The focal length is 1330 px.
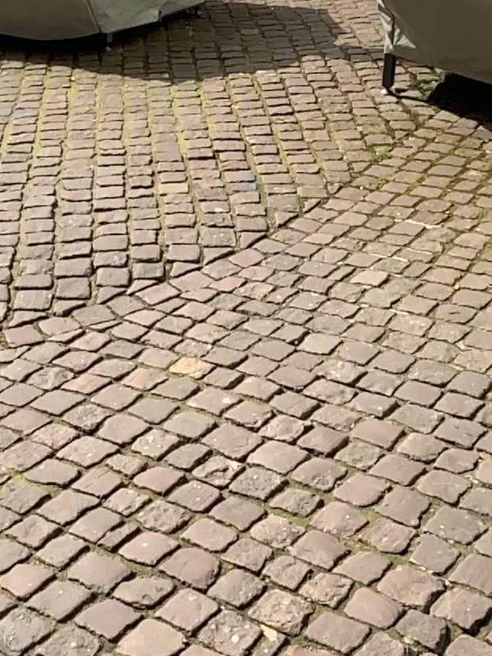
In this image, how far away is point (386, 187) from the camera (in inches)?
177

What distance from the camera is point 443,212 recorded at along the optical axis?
14.1 ft

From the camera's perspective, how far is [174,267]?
157 inches

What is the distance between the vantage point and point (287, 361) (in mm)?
3429

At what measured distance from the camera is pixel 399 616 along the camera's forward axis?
2.49 metres

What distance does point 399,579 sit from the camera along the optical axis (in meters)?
2.59

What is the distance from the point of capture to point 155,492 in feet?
9.45

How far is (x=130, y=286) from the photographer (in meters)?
3.87
